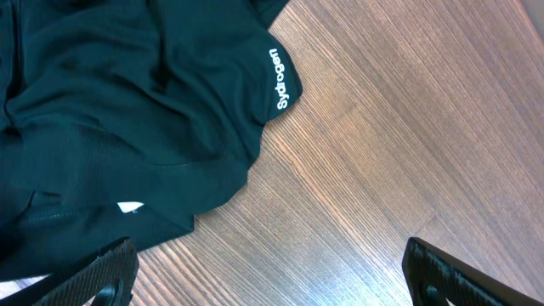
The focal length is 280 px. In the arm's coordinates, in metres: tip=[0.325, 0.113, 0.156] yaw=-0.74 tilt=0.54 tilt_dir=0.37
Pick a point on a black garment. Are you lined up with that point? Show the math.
Black garment: pixel (148, 83)
Going straight down, the gripper lands at: (229, 199)
Gap right in the picture ~ -0.060 m
Gap up in the picture ~ 0.085 m
Picture right, in the arm's axes = (cos(yaw), sin(yaw)) = (cos(-0.74), sin(-0.74)) = (0.738, -0.674)
Picture up, in the arm's axes = (-sin(yaw), cos(yaw)) = (0.674, 0.738)
Move = gap right * picture right + gap up * picture up = -0.060 * (0.738, -0.674) + 0.085 * (0.674, 0.738) = (0.013, 0.103) m
New position = tip + move = (0.325, 0.113) + (0.013, 0.103) = (0.338, 0.216) m
Distance to move = sqrt(0.013**2 + 0.103**2) = 0.104 m
Lined up (within 0.02 m)? 0.104 >= 0.02, so no
